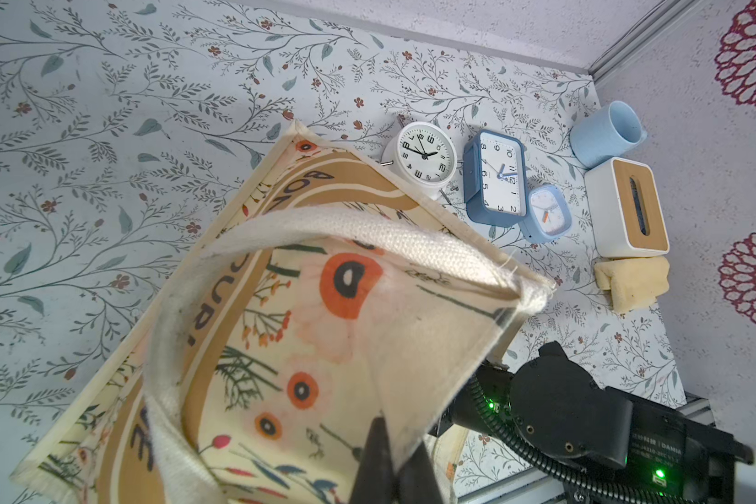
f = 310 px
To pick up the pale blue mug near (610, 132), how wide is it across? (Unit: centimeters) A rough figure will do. ~9 centimeters
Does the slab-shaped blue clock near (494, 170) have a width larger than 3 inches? yes
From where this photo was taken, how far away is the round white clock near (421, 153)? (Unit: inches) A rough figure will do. ~18 inches
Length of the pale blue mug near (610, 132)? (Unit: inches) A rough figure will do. ~6 inches
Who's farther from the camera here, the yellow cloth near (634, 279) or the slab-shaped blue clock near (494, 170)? the yellow cloth
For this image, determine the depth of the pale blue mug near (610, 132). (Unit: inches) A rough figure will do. ~23 inches
